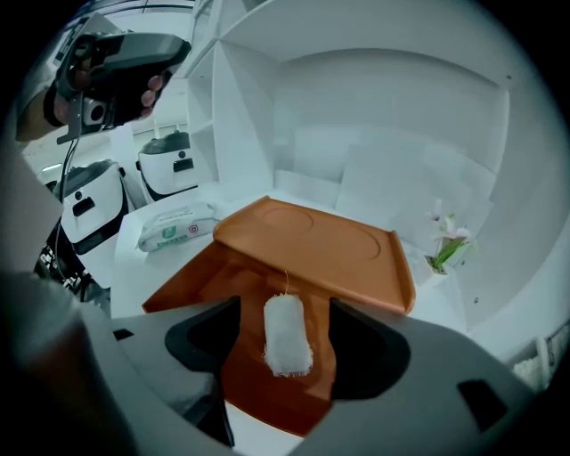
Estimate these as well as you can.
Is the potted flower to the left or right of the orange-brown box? Right
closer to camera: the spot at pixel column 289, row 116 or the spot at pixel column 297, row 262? The spot at pixel column 297, row 262.
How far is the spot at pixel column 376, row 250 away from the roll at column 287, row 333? 6.0 inches.
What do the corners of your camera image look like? Dark and vignetted
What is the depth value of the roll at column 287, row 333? 4.1 inches.
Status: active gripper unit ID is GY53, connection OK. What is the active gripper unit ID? GY53
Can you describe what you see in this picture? A white fuzzy roll sits between my dark gripper fingers over an open orange-brown box in a white booth, with a pack of wipes and a small potted flower nearby.
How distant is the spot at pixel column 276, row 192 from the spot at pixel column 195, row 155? 15.6 inches.
